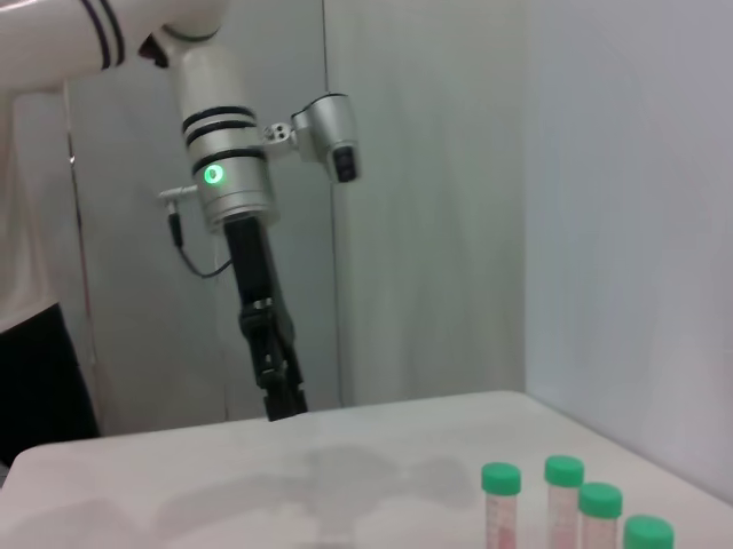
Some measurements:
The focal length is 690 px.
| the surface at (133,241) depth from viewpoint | 7.1 feet |
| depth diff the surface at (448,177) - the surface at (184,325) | -2.5 feet |
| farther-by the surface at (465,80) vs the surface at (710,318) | 2.5 feet |
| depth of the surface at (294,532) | 1.9 feet |
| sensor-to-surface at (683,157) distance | 2.1 feet |
